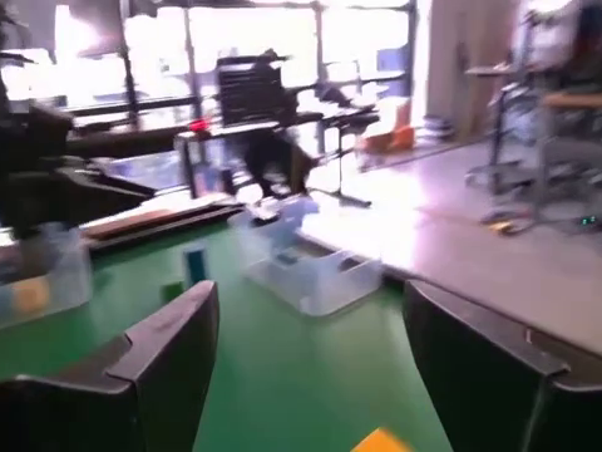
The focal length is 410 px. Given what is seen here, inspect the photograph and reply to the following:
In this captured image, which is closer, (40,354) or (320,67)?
(40,354)

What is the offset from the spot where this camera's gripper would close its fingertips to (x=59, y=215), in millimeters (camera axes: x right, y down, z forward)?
(-229, -29, 258)

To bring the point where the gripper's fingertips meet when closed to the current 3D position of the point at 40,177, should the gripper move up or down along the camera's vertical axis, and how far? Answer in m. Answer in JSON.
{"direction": "up", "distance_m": 0.064}

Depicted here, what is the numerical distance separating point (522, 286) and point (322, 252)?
6.492 ft

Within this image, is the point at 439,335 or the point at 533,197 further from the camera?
the point at 533,197

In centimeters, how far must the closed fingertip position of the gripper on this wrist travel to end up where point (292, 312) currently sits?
41.2

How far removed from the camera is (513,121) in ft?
12.58

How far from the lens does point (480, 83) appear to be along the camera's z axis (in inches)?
192.18

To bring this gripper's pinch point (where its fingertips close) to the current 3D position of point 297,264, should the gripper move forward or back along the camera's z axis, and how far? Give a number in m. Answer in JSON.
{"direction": "forward", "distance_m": 0.382}

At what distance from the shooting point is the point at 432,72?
5.05 meters

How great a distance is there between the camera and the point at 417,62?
16.301 feet

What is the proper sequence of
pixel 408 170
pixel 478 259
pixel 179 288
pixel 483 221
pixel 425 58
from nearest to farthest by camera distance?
pixel 179 288, pixel 478 259, pixel 483 221, pixel 408 170, pixel 425 58

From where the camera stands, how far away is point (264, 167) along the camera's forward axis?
3.23 meters

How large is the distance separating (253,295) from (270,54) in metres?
2.24

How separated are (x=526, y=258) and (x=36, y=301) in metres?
2.68

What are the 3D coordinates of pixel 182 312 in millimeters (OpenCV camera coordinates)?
(-25, 18, 84)

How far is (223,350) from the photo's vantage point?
1.461 ft

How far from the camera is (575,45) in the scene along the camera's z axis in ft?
10.58

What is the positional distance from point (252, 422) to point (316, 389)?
0.07 m

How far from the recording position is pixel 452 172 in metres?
4.45

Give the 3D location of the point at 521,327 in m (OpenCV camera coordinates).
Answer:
(0.042, 0.019, 0.080)

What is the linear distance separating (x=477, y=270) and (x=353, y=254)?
2.14 m

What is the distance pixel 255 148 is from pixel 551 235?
2.17 metres

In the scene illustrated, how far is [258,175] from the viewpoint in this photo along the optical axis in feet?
10.55

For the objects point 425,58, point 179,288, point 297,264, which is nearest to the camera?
point 297,264

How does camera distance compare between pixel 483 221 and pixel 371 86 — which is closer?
pixel 483 221

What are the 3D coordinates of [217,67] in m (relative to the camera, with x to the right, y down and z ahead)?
(-0.495, -0.939, 2.407)
